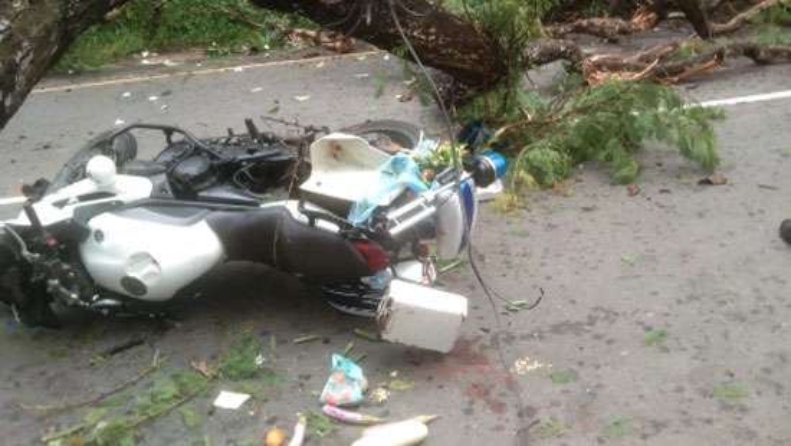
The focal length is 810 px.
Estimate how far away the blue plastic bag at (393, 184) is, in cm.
341.0
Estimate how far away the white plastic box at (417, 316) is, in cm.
318.9
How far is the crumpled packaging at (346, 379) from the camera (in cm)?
318.4
